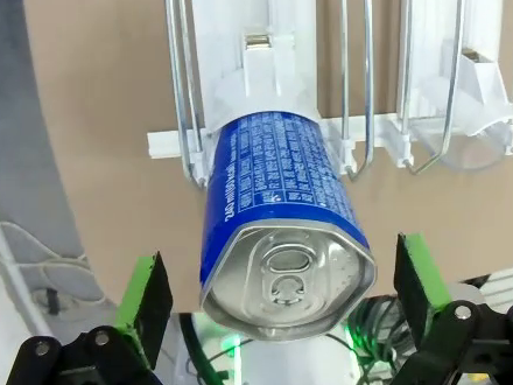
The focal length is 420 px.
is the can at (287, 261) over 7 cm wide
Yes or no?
No.
